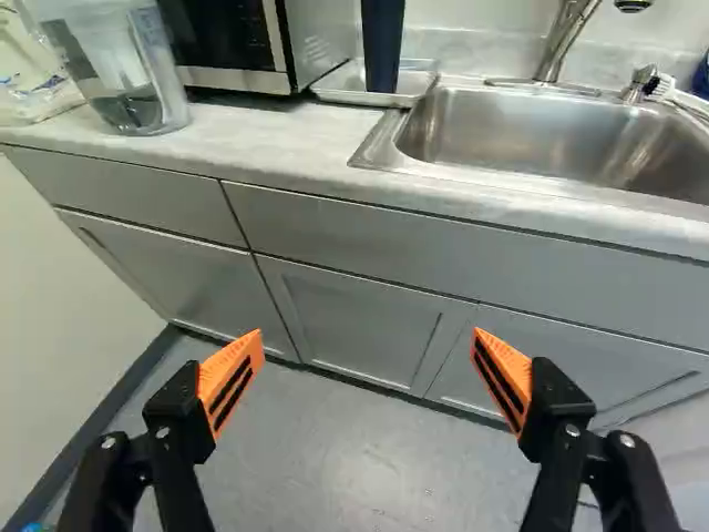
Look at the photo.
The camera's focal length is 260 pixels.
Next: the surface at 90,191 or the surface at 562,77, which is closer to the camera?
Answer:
The surface at 90,191.
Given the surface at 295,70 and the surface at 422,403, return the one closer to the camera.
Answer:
The surface at 295,70.
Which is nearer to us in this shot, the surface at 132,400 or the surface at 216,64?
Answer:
The surface at 216,64.
